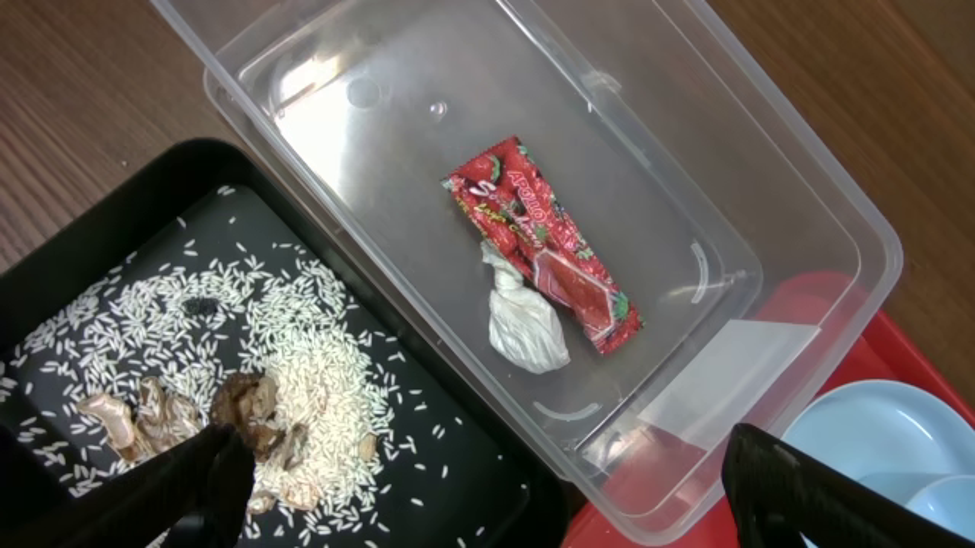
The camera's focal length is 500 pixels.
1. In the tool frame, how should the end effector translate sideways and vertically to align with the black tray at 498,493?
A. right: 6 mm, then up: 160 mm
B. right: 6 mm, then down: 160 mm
B
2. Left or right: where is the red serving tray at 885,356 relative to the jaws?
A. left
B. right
B
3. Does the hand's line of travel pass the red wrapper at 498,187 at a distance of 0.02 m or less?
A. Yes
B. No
A
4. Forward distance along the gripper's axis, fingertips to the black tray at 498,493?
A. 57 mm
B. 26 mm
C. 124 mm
C
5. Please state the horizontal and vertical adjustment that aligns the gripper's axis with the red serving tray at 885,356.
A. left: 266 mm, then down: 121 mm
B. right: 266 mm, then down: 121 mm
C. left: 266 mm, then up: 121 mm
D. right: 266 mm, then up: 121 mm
B
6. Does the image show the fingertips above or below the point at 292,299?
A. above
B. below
B
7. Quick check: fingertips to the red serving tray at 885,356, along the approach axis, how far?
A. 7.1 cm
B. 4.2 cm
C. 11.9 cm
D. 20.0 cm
D
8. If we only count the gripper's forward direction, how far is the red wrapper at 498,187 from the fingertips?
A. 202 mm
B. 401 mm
A
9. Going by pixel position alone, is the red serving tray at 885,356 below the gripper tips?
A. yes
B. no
B
